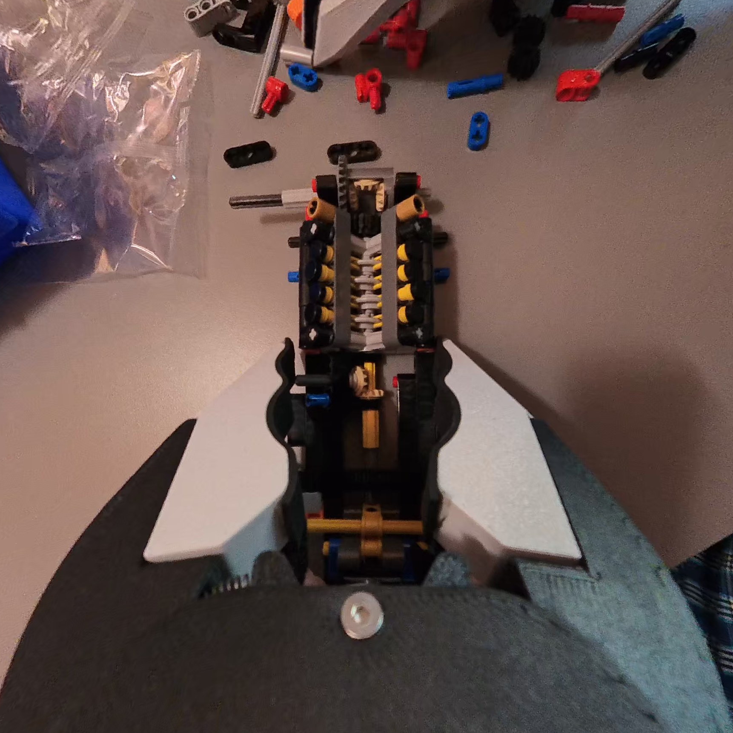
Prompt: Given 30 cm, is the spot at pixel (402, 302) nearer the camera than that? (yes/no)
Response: yes

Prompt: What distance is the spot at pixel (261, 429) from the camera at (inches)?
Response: 3.4 in

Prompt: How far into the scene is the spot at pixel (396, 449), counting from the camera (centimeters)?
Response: 15.1 cm

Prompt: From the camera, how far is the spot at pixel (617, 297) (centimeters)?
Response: 15.0 cm

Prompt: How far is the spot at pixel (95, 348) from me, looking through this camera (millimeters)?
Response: 170 mm

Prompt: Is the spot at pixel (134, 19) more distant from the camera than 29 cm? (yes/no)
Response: no

